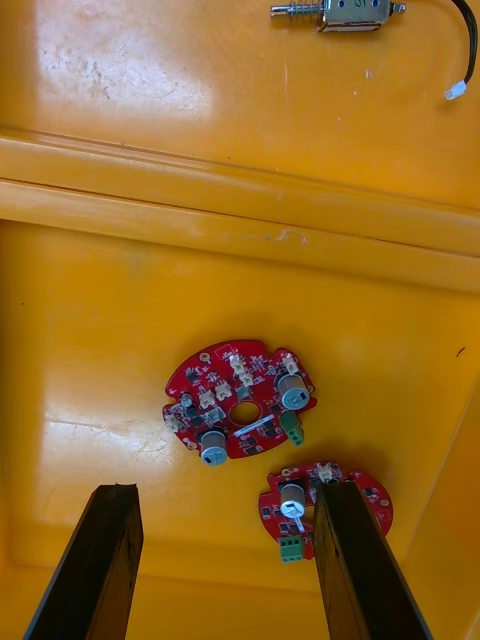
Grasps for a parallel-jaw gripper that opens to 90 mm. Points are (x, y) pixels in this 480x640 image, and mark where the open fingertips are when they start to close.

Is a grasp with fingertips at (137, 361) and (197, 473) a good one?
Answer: No

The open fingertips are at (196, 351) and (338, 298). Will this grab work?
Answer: No

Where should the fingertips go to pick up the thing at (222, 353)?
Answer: [[240, 324], [289, 443]]

